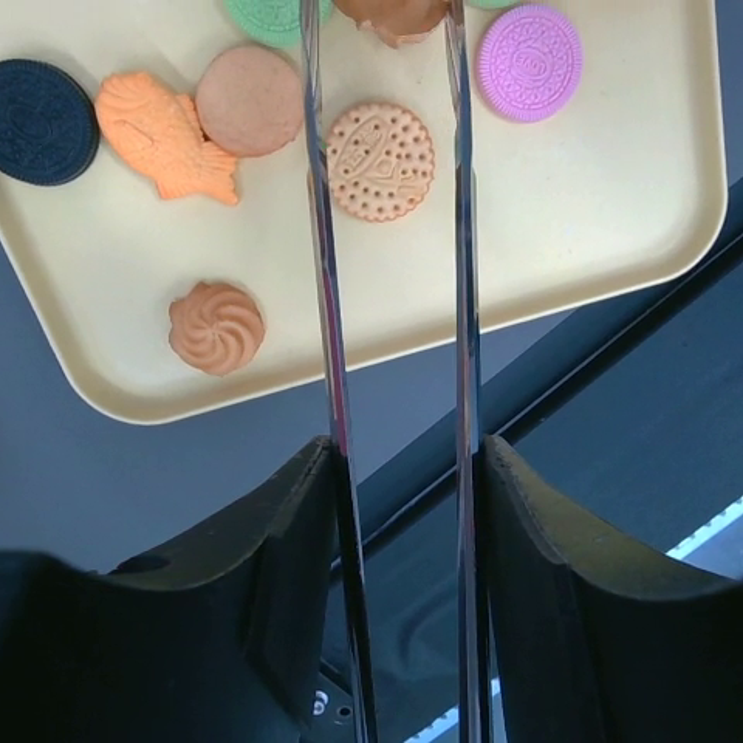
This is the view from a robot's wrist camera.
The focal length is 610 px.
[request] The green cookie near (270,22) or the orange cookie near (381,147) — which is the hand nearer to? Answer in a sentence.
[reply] Given the green cookie near (270,22) and the orange cookie near (381,147), the closer one to the gripper is the orange cookie.
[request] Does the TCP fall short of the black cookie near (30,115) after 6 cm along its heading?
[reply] Yes
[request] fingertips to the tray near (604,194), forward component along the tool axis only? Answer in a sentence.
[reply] The approach-axis offset between the TCP and the tray near (604,194) is 16 cm.
